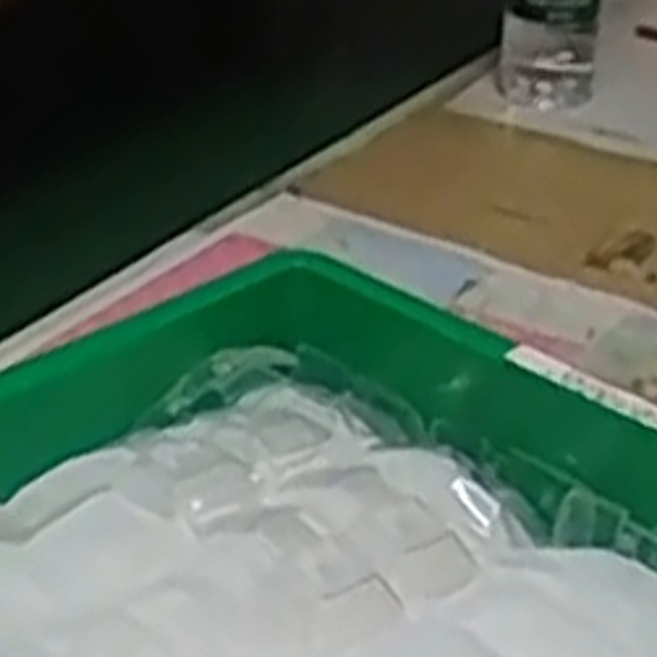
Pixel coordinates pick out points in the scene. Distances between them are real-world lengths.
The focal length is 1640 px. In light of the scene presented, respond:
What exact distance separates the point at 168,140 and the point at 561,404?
0.745m

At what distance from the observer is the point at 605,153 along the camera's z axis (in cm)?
105.9

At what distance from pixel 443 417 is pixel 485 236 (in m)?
0.310

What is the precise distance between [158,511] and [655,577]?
0.629 ft

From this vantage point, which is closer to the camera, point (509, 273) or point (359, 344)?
point (359, 344)

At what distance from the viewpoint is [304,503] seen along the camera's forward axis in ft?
2.068

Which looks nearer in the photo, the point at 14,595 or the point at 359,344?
the point at 14,595

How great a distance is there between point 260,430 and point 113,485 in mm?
69

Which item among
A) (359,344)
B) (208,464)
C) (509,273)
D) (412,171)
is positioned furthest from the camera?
(412,171)

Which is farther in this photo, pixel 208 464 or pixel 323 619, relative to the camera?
pixel 208 464

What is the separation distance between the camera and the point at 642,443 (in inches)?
25.34

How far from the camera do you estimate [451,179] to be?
40.68 inches

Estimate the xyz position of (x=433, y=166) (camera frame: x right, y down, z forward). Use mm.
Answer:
(66, -102, 1040)

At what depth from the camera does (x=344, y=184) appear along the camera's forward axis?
102.0 centimetres

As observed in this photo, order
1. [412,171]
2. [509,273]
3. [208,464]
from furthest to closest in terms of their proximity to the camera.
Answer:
1. [412,171]
2. [509,273]
3. [208,464]

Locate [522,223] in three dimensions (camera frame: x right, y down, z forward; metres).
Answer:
(0.117, -0.063, 0.998)

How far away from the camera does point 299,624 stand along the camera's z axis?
59.1 centimetres

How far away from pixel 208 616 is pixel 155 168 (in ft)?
2.682

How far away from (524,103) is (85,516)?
0.593 meters

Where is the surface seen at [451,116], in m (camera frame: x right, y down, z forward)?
(0.080, -0.137, 1.075)

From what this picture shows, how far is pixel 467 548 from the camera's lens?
2.087ft

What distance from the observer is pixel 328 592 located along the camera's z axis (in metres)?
0.593

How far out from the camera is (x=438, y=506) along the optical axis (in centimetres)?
64.4
